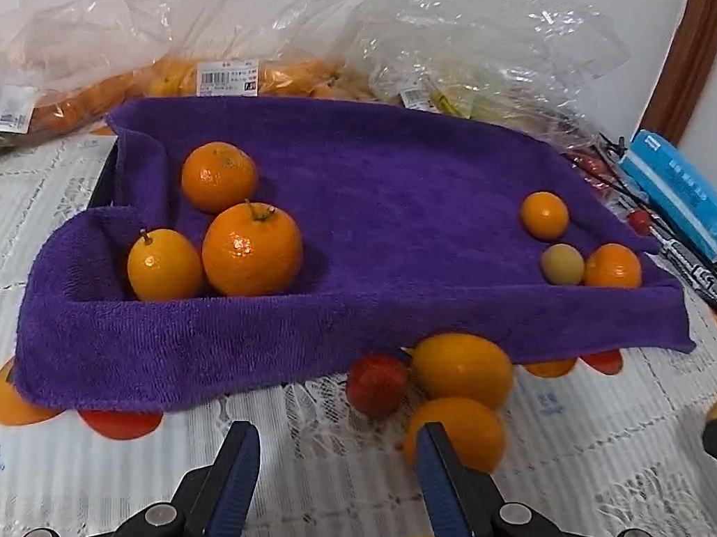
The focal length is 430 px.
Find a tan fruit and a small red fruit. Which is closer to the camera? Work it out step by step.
Tan fruit: at (562, 264), depth ≈ 22.7 cm
Small red fruit: at (378, 388), depth ≈ 15.3 cm
Compare the depths: 15.3 < 22.7
Answer: small red fruit
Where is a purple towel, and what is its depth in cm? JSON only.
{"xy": [380, 230], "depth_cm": 24.1}
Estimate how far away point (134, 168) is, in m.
0.21
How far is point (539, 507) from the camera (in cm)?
14.9
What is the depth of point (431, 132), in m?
0.32
